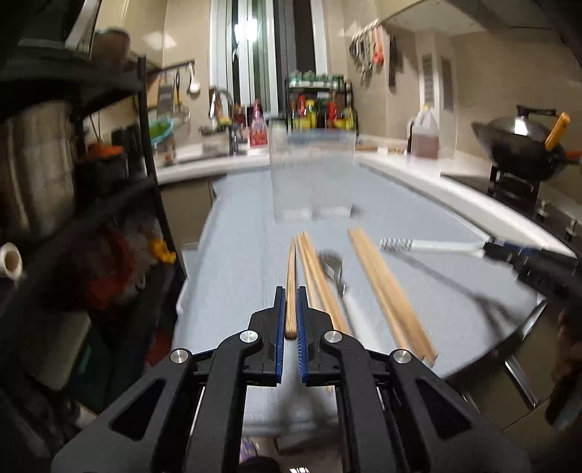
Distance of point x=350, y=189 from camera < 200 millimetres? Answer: Nope.
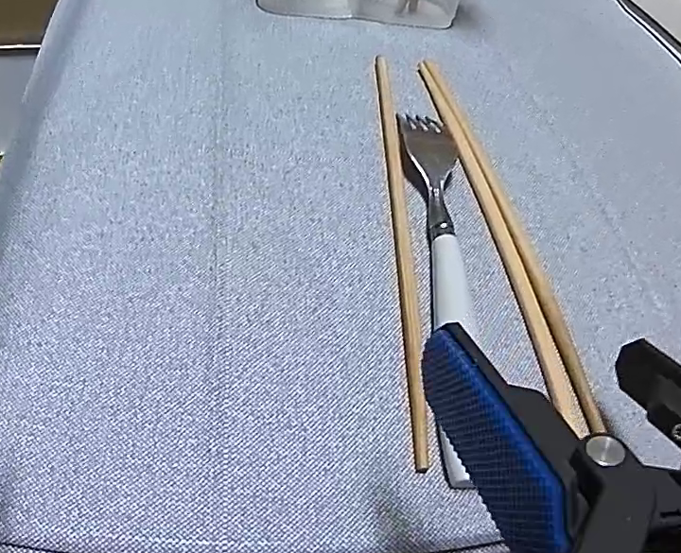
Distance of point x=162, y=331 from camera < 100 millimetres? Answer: Nope.
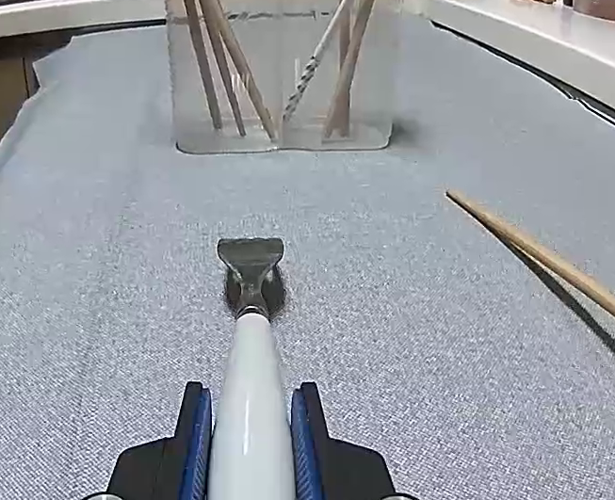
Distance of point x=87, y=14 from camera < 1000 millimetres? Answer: Yep.
